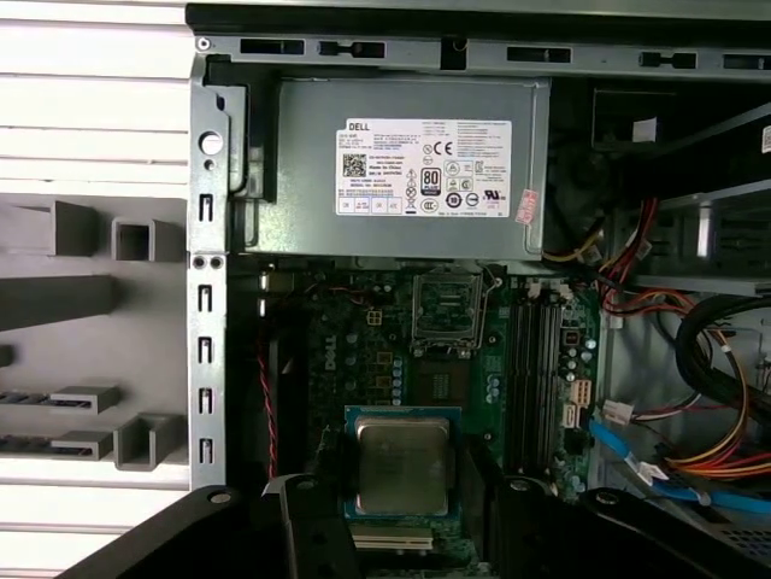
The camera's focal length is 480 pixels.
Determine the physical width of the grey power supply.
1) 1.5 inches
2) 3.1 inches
2)
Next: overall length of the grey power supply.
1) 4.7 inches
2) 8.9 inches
1)
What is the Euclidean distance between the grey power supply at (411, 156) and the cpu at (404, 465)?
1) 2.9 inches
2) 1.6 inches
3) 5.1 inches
3)
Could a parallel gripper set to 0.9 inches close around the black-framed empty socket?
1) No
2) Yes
1)
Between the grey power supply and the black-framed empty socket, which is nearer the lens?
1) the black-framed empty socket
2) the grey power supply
2)
